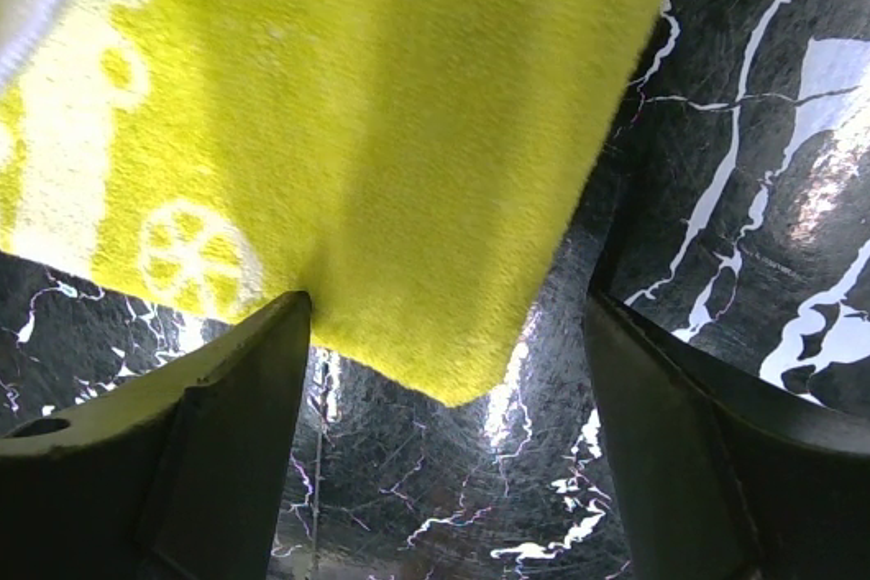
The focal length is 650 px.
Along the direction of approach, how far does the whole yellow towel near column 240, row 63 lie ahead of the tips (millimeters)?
About 21 millimeters.
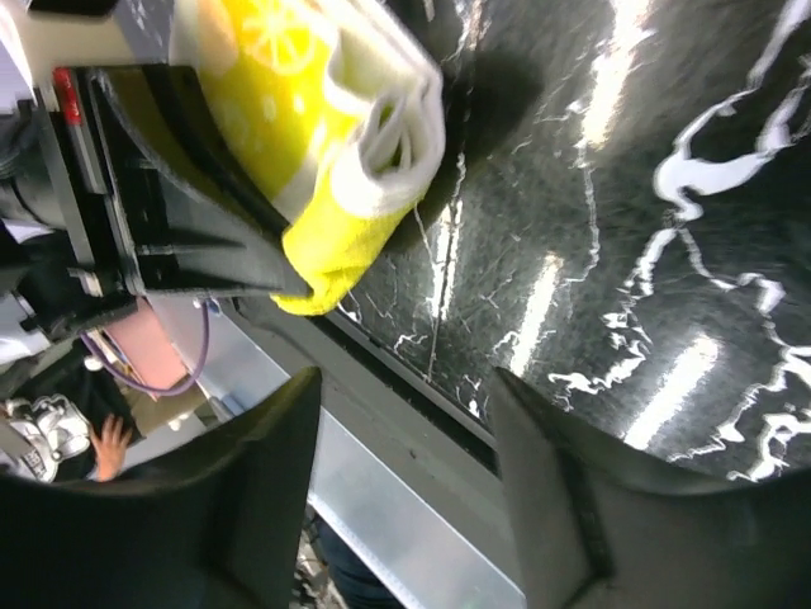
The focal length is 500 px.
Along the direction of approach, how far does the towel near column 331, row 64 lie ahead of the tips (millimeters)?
About 93 millimeters.
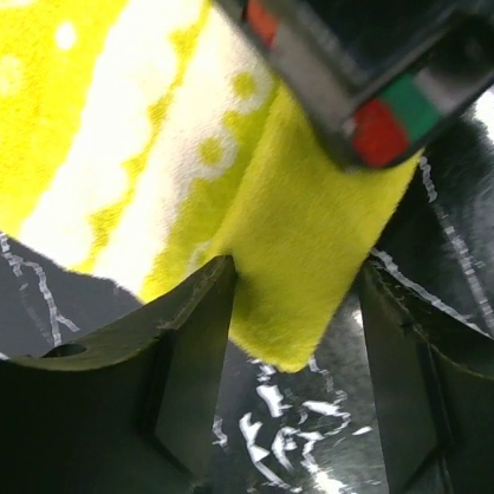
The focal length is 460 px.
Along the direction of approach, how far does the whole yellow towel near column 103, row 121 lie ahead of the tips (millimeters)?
About 35 millimeters.
